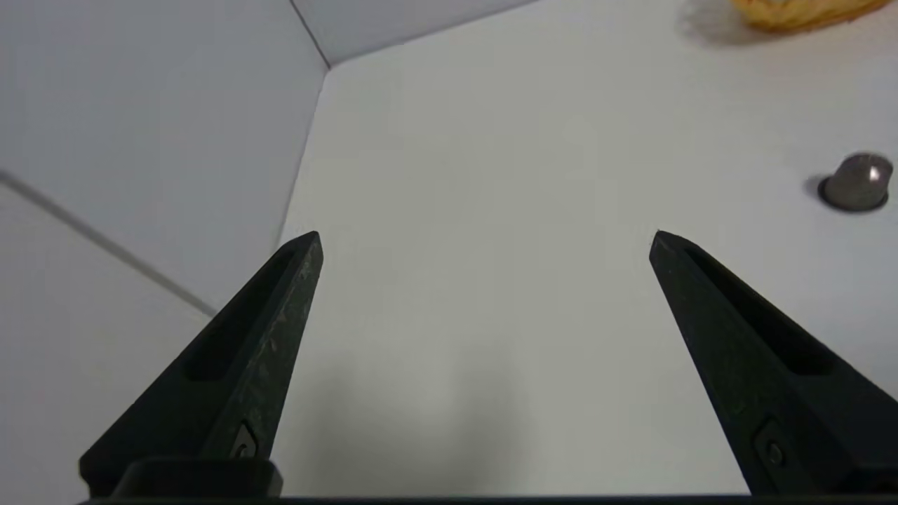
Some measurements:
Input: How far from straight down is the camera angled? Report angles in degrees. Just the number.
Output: 38
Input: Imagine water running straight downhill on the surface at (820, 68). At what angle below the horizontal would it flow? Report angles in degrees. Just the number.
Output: 0
